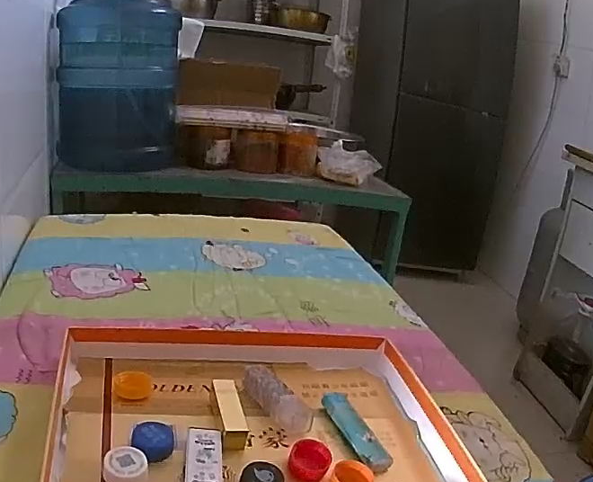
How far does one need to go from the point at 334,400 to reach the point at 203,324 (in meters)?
0.18

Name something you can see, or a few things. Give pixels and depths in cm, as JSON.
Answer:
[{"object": "shallow orange-rimmed cardboard tray", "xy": [404, 473], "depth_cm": 39.1}, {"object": "striped cartoon-print cloth", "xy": [190, 276], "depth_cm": 66.5}]

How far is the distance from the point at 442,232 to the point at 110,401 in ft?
7.26

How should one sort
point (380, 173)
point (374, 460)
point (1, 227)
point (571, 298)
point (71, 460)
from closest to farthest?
point (71, 460), point (374, 460), point (1, 227), point (571, 298), point (380, 173)

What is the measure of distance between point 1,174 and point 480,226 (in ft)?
7.40

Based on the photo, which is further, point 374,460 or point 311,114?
point 311,114

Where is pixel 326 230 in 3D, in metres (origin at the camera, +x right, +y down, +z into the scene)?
(0.053, -0.019, 0.971)

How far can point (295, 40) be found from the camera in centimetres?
232.0

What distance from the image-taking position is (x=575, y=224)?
1526 mm

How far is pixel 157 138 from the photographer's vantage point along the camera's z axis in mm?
1174

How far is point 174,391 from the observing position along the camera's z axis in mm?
429

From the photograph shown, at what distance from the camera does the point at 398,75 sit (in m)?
2.16

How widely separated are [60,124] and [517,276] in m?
2.03

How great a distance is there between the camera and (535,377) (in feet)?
5.37

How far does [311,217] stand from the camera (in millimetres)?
2456

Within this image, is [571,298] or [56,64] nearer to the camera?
[56,64]

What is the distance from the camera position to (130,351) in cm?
45.8

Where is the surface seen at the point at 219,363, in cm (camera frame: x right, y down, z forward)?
(-6.8, 11.0, 48.3)
